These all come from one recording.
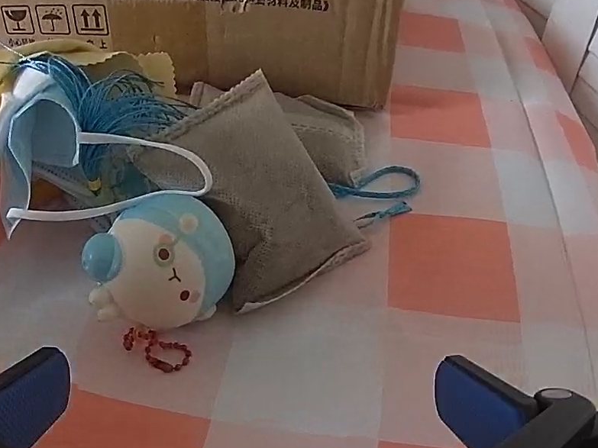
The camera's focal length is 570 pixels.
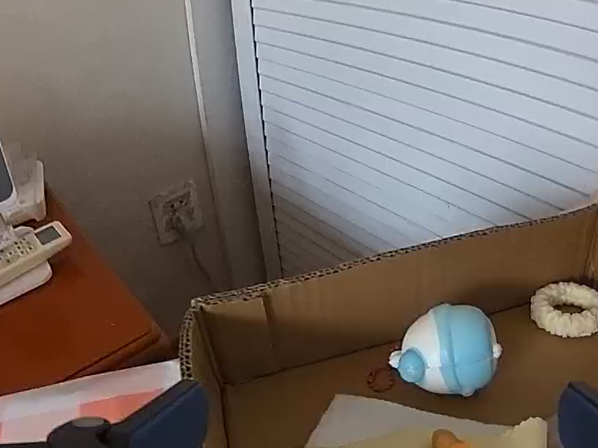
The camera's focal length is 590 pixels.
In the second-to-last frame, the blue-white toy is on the left.
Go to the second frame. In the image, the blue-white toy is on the right.
